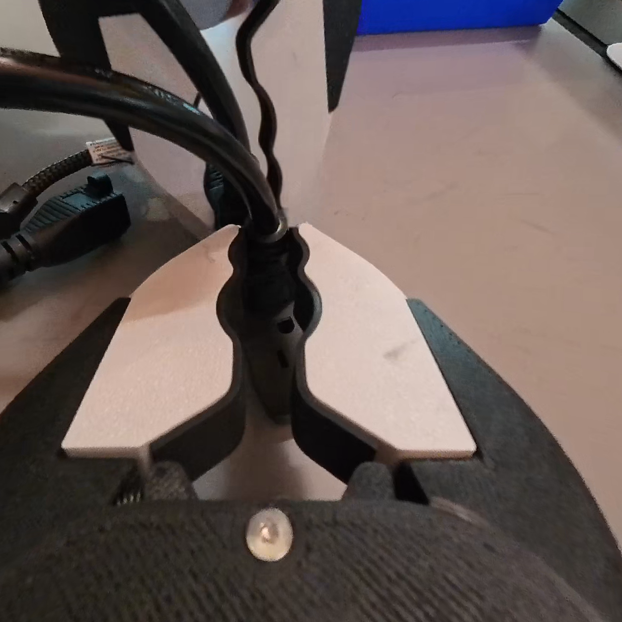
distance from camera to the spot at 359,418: 7 cm.
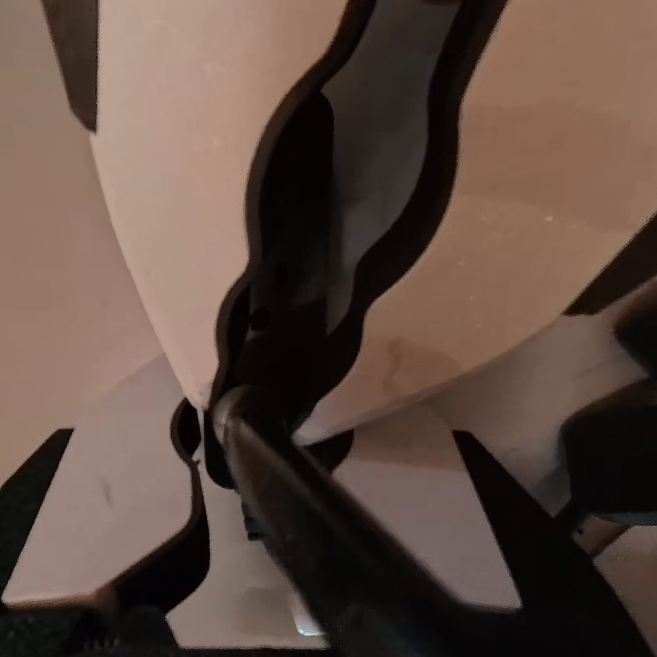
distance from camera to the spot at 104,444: 8 cm.
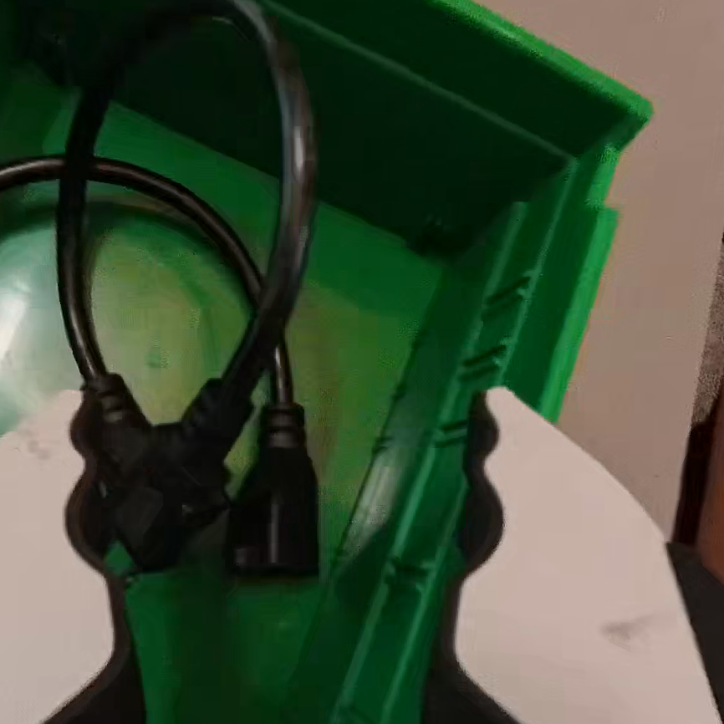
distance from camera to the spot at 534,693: 7 cm.
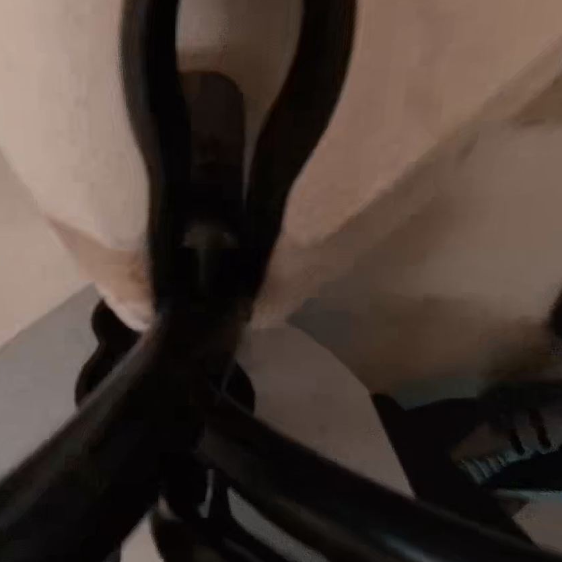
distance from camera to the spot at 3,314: 16 cm.
